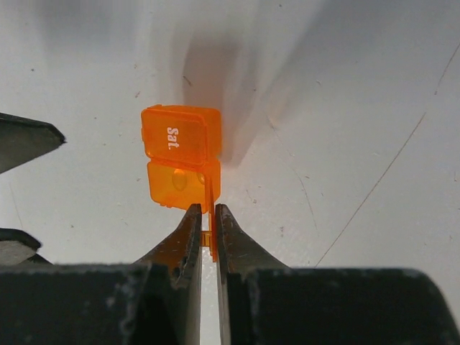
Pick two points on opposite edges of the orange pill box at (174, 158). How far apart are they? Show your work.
Actual span ≈ 3.8 cm
Edges: (149, 158), (217, 158)
Span in pixels = 217 − 149 = 68 px
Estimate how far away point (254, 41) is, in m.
0.158
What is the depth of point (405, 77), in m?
0.140
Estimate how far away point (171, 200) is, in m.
0.179
